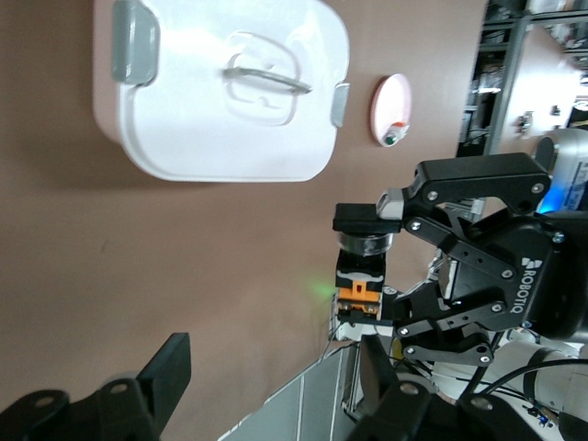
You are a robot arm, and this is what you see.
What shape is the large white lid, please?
A rectangle with rounded corners
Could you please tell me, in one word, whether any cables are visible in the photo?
Yes
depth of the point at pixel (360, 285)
20.4 centimeters.
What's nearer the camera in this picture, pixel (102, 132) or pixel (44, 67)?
Pixel (44, 67).
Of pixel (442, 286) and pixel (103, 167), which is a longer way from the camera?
Pixel (103, 167).
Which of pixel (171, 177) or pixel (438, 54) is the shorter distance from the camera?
Pixel (171, 177).
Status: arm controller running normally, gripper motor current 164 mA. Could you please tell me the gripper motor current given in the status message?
164 mA
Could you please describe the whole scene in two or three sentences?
A container with a white lid and grey clips sits on a brown surface, near a small pale pink dish holding a little item. A black robotic gripper reaches in from the right, and more dark gripper parts show along the bottom edge. Metal shelving or framing is visible in the upper right background.
